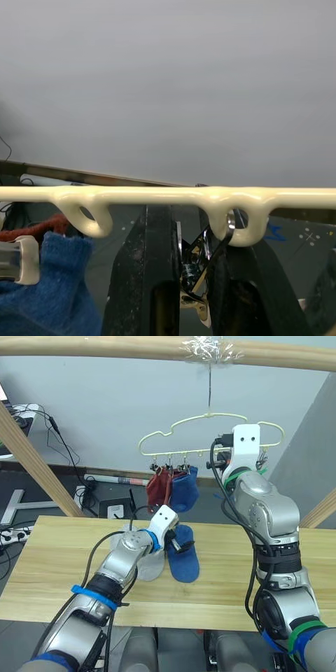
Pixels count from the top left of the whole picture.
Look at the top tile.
The camera depth at the metal clip at pixel x=196, y=269 is 3.1 inches.
The range from the camera to the point at x=131, y=287 is 2.4 inches.
The real-world distance between the metal clip at pixel x=196, y=269 and the point at x=143, y=277 is approximately 0.9 inches.
The camera depth at the point at x=274, y=268 is 2.6 inches.
